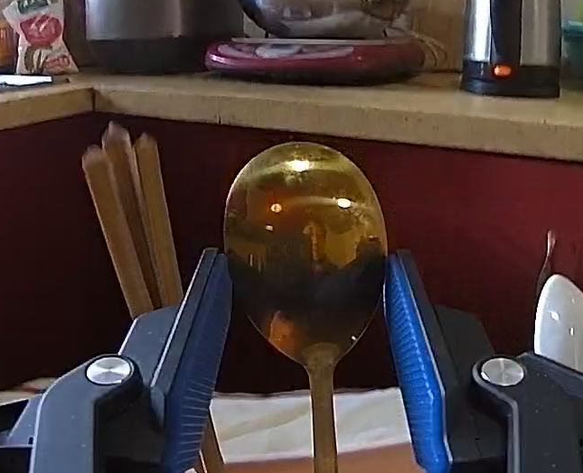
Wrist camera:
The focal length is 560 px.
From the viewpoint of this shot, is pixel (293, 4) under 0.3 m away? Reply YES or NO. NO.
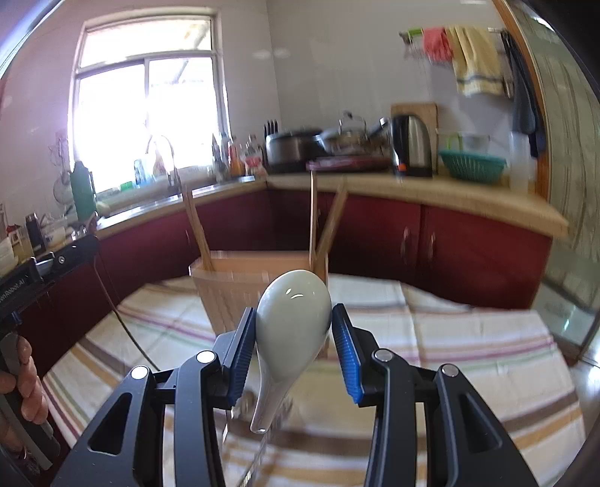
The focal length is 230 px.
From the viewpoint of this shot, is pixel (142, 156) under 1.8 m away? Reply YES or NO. YES.
